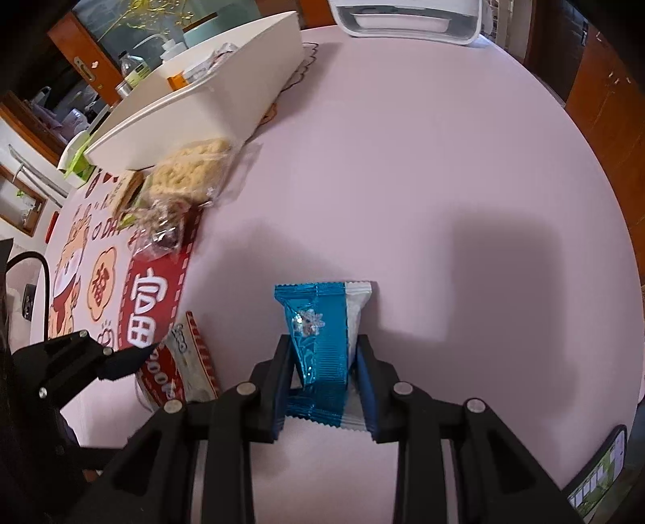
(1) Depth of pixel (x=247, y=236) from the viewer (meters)? Digits only.
Solution: 0.169
(2) i need the depth for the rice cracker pack seen at (x=189, y=177)
Use meters. Digits only.
Solution: 0.172
(3) How much distance lies between pixel (x=329, y=214) and the white bin seen at (x=210, y=108), point to point (meters)? Digits only.
Solution: 0.137
(4) Determine whether pixel (x=366, y=323) is located at a distance greater than 0.3 m from the camera.
Solution: no
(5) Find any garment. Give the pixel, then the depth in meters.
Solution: no garment in this image
